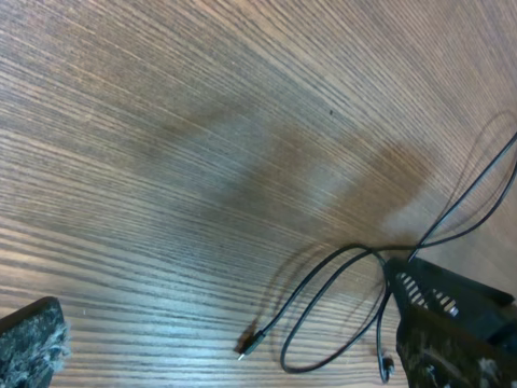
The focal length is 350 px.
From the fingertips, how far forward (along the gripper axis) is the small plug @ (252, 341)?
~4.7 inches

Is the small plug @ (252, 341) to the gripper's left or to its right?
right

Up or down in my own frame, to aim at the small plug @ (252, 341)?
down

